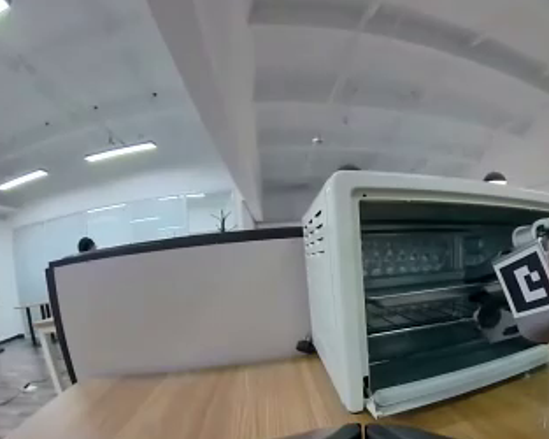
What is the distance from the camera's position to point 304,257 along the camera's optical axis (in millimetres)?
520

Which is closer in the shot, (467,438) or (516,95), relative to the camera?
(467,438)

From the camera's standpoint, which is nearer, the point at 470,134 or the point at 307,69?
the point at 307,69

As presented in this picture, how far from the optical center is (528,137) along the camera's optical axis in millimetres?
3840

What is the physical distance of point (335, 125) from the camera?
15.929ft

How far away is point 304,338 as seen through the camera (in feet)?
1.610

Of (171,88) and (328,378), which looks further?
(171,88)

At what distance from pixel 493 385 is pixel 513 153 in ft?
21.043

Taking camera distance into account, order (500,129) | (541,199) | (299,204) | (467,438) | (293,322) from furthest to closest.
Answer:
1. (299,204)
2. (500,129)
3. (293,322)
4. (541,199)
5. (467,438)

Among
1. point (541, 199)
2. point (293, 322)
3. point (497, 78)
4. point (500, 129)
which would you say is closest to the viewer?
point (541, 199)

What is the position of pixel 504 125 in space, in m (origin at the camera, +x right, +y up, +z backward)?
(4.184, 2.177, -3.994)

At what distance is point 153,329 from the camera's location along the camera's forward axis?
1.652ft

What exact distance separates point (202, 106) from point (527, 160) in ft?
19.242

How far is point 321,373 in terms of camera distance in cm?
37.7

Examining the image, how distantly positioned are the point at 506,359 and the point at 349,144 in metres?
5.566

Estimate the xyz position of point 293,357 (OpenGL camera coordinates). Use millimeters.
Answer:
(27, -266, -475)

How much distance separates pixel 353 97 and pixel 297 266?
4.352 m

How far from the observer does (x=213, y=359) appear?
0.488 metres

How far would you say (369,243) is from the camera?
47.5cm

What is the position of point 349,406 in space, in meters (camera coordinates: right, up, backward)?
(0.069, -0.192, -0.221)

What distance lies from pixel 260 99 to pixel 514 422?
468.6cm

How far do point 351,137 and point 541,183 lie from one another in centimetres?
392.6

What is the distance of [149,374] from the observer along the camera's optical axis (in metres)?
0.471
